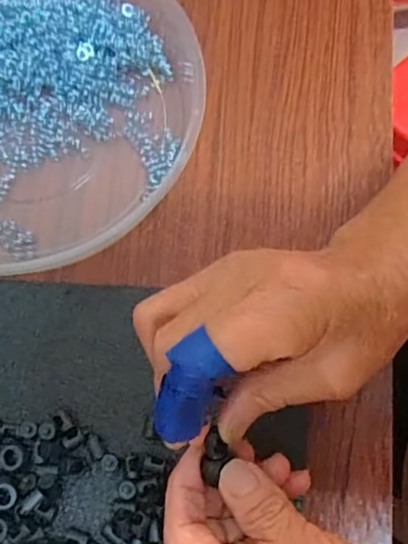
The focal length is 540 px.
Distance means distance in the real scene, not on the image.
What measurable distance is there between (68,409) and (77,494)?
0.160 feet

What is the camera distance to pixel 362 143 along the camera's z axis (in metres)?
0.375

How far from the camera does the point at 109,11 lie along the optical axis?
1.294 ft

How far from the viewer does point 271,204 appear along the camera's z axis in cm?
36.1

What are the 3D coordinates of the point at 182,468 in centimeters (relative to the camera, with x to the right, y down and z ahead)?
(-1.0, 8.8, 23.0)

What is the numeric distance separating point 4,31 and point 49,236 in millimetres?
146

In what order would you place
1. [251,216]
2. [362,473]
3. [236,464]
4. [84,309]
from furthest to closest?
1. [251,216]
2. [84,309]
3. [362,473]
4. [236,464]

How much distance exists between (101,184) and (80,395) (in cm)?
14.2

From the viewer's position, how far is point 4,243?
0.351 metres

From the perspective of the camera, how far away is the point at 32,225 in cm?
35.9

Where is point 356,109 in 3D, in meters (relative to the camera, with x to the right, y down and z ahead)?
(0.101, -0.104, 0.385)

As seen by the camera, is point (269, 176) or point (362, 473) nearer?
point (362, 473)

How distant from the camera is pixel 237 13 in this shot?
41.0 cm

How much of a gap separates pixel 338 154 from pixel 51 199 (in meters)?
0.191

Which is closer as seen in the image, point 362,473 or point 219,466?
point 219,466

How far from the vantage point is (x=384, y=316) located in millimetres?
209

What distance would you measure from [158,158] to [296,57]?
0.405 feet

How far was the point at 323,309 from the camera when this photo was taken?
187 millimetres

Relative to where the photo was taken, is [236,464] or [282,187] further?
[282,187]

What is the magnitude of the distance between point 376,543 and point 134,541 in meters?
0.132

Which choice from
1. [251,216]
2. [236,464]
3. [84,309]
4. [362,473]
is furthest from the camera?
[251,216]

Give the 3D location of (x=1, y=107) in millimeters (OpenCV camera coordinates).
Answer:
(-138, -108, 386)

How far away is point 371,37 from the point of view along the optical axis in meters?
0.404
